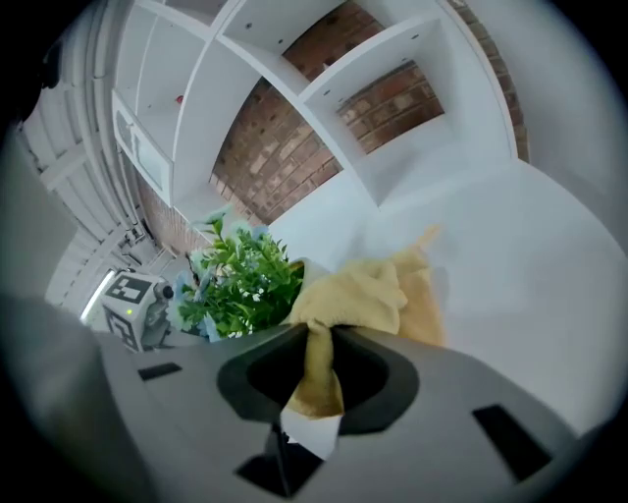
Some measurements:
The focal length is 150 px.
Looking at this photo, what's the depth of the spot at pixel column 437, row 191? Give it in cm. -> about 20.8 cm
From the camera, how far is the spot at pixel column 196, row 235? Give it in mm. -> about 1386 mm
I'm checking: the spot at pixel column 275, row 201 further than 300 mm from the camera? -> yes
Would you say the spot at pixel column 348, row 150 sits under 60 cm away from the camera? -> yes
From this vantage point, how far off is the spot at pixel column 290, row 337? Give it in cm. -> about 7.9 cm
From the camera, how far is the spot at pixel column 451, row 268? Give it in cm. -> about 13.4 cm
